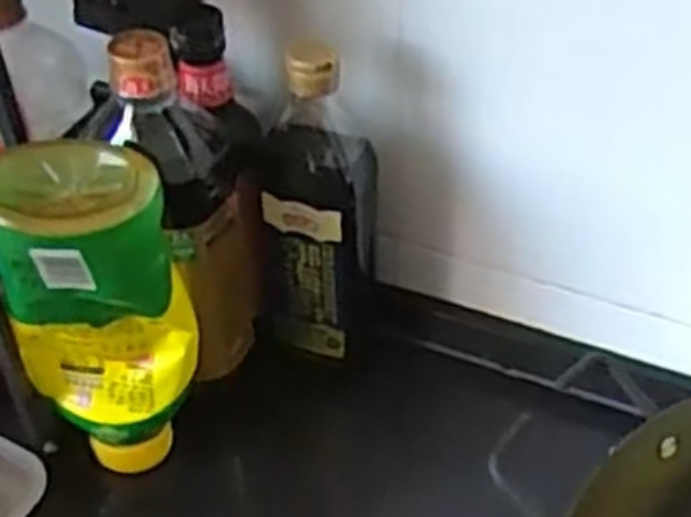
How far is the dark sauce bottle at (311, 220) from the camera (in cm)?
67.0
